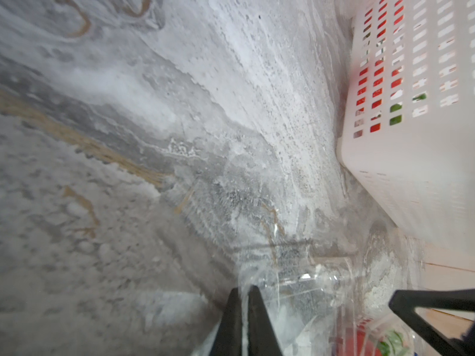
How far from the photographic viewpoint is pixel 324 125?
0.567ft

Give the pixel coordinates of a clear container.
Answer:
(298,286)

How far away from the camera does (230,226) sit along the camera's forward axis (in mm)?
100

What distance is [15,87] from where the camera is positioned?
57mm

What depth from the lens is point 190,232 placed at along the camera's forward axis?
86 millimetres

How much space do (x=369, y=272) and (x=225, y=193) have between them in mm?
228

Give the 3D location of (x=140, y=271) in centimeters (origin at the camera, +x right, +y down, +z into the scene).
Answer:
(-3.5, 3.2, 7.3)

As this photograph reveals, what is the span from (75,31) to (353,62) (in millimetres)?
232

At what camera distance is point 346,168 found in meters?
0.199

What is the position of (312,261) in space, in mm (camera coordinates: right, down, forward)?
(56, 59, 147)

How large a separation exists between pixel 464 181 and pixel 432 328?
9.1 centimetres

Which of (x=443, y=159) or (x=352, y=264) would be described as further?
(x=352, y=264)

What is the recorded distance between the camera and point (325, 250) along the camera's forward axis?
0.161 m

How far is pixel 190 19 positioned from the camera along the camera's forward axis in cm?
9.3

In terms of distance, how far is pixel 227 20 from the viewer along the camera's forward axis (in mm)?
107

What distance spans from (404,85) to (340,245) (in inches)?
5.16

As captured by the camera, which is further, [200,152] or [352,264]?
[352,264]

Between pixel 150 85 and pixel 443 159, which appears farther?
pixel 443 159
